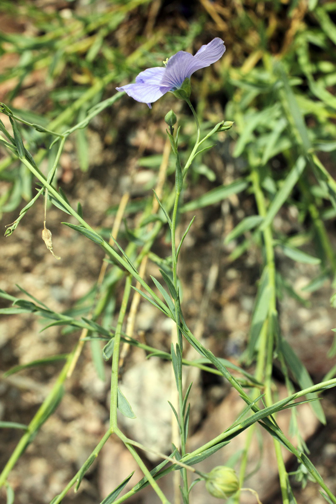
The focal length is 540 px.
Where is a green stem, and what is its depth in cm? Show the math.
Pixel: (102, 242)
Edge pixels: (22, 158), (167, 315)
Apparent size = √((167 − 22)² + (315 − 158)²) = 214 px
Physical size ≈ 4.9 cm
Depth = focal length × physical size ÷ apparent size = 540 × 4.9 ÷ 214 = 12.4 cm
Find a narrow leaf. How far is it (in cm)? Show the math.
Pixel: (301, 376)
Edge pixels: (282, 339), (324, 423)
Apparent size = √((324 − 282)² + (423 − 339)²) = 94 px
Physical size ≈ 2.9 cm
Depth = focal length × physical size ÷ apparent size = 540 × 2.9 ÷ 94 = 16.7 cm
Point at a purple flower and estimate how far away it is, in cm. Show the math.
Pixel: (172, 73)
Edge pixels: (129, 95), (223, 45)
Apparent size = √((223 − 129)² + (95 − 45)²) = 106 px
Physical size ≈ 2.4 cm
Depth = focal length × physical size ÷ apparent size = 540 × 2.4 ÷ 106 = 12.2 cm
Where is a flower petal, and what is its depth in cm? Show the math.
Pixel: (144, 91)
Edge pixels: (116, 88), (169, 90)
Apparent size = √((169 − 116)² + (90 − 88)²) = 53 px
Physical size ≈ 1.2 cm
Depth = focal length × physical size ÷ apparent size = 540 × 1.2 ÷ 53 = 12.2 cm
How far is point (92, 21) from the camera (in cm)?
23.9
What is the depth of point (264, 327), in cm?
17.6
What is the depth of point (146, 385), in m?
0.242
